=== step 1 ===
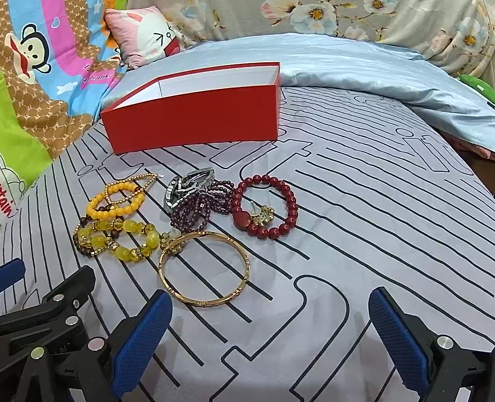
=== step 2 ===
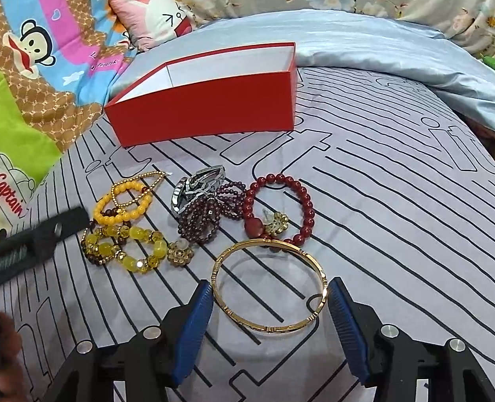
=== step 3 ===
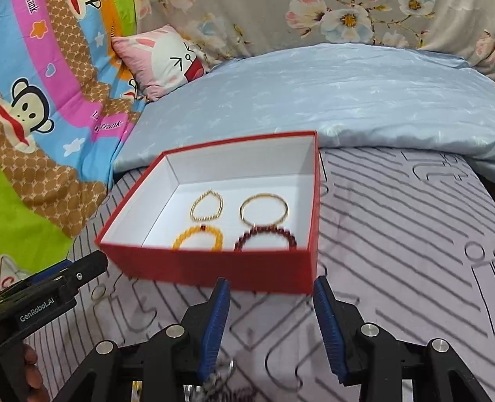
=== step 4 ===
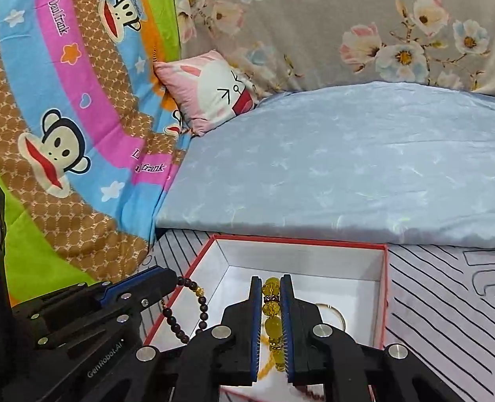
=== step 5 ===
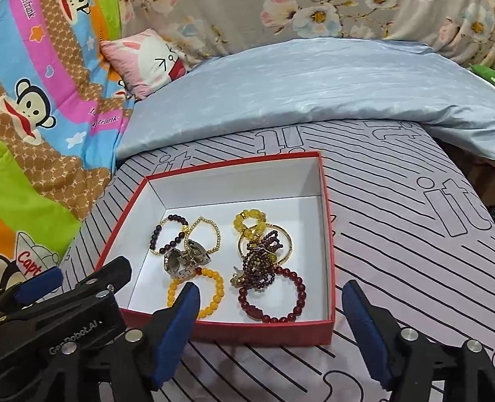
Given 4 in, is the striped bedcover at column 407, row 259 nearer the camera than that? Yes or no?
No.
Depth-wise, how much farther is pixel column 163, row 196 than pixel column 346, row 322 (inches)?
Approx. 6.2 in.
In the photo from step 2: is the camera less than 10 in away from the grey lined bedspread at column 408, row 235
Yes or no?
Yes.
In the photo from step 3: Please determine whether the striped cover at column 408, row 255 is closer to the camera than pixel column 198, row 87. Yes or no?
Yes.
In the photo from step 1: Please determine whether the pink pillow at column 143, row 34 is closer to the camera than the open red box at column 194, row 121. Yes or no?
No.
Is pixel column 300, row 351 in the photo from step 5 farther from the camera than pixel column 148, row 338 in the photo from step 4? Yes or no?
No.
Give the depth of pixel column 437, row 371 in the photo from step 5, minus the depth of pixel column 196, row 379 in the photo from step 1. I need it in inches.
-2.2 in.
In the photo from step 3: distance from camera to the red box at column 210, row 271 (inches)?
Approx. 7.8 in.
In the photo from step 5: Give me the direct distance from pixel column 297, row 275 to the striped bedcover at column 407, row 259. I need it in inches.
Approx. 4.4 in.
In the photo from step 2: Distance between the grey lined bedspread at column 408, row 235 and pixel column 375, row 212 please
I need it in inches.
Approx. 1.2 in.
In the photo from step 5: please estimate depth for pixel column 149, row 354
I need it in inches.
Approx. 2.5 in.
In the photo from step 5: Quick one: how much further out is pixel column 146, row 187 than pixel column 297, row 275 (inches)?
Approx. 3.5 in.
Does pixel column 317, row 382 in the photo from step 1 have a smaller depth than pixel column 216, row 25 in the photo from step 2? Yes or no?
Yes.
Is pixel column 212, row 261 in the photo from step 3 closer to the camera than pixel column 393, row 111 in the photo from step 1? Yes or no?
Yes.
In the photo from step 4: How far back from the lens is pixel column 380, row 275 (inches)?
Approx. 10.0 in.
